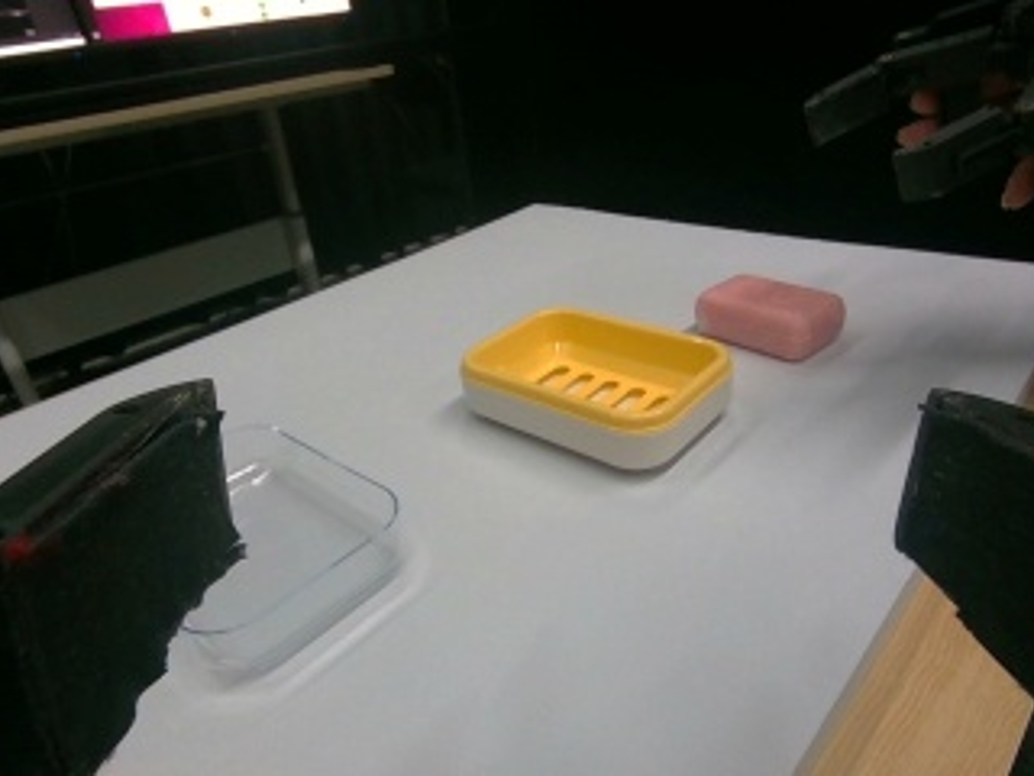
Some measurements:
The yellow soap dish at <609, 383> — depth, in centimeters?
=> 39.9 centimeters.
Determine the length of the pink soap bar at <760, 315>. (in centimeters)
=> 8.3 centimeters.
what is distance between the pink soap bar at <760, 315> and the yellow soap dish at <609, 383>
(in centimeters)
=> 10.4 centimeters.
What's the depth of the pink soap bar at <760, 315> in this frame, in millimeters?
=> 418 millimeters.
